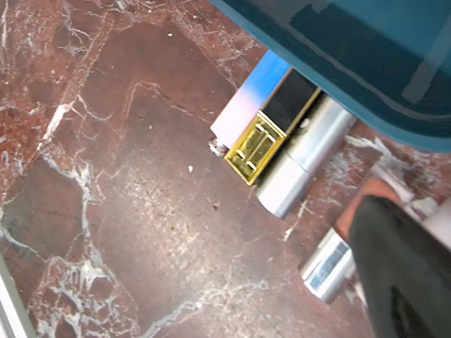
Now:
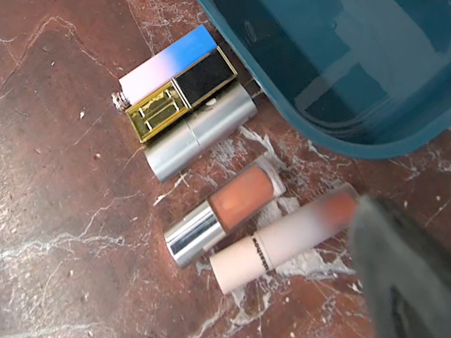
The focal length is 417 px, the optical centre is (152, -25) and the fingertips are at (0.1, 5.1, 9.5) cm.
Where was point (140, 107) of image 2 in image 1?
[238, 148]
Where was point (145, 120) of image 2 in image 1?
[247, 160]
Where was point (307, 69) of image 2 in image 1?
[402, 56]
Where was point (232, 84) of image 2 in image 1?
[320, 98]
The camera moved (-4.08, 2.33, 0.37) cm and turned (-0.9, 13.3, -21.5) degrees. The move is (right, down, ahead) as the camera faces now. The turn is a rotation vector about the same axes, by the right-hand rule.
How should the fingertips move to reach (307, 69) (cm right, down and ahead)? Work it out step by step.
In image 1: (402, 56)
Lens distortion: small
Without the rotation = (402, 56) rotated by (0.9, -13.3, 21.5) degrees = (246, 103)
Parallax in x = 246 - 307 = -61 px
Pixels from centre = 246 - 152 = 94 px
Depth = (focal length * move right - pixels from centre * move ahead) / parallax = (417 * (-4.08) - 94 * 0.37) / (-61) = (-1701.36 - 34.78) / (-61) = -1736.14 / (-61) = 28.5 cm
Right of the camera ≈ 10.6 cm
Down from the camera ≈ 6.0 cm
Offset = (right, down, depth) - fingertips = (10.6, 6.0, 28.5) - (0.1, 5.1, 9.5) = (10.5, 0.9, 19.0) cm
Between the fingers? no
